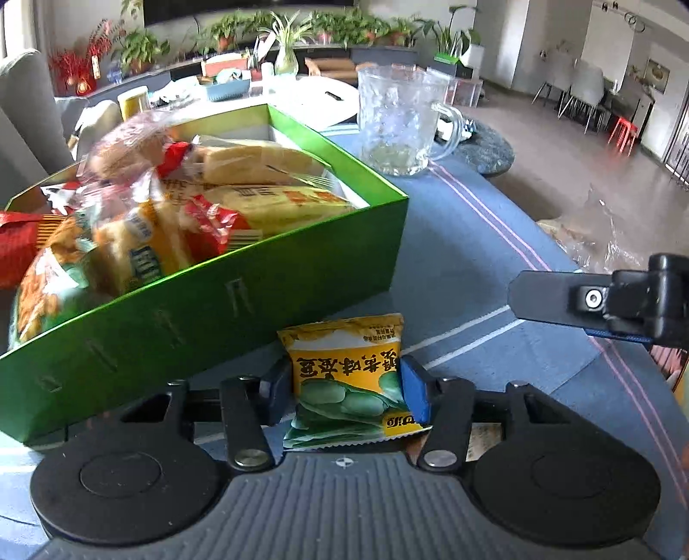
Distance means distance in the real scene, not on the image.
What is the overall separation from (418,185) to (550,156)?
7.593 feet

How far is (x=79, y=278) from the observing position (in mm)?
100

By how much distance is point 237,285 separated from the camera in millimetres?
132

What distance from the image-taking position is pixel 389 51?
205.0cm

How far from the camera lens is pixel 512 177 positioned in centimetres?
151.7

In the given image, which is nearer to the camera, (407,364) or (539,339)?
(407,364)

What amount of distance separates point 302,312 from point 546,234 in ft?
0.75

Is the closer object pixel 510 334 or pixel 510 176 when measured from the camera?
pixel 510 334

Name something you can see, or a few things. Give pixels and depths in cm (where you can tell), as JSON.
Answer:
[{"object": "clear glass mug", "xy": [399, 120]}, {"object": "yellow-and-green bean snack packet", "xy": [345, 371], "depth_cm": 13.4}, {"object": "green box", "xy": [258, 298], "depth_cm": 14.4}]

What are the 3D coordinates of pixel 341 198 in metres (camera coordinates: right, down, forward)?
(-0.002, -0.051, 0.179)

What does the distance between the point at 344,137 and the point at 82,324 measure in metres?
0.33

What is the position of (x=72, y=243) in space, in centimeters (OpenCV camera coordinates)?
(-13.2, -2.2, 11.4)

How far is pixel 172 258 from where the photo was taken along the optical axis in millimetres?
129

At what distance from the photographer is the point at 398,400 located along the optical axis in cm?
12.7

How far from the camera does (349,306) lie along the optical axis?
18.8cm

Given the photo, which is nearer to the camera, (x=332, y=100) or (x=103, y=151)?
(x=103, y=151)

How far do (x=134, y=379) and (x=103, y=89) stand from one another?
2.30 m

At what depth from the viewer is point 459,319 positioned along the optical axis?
0.604 feet
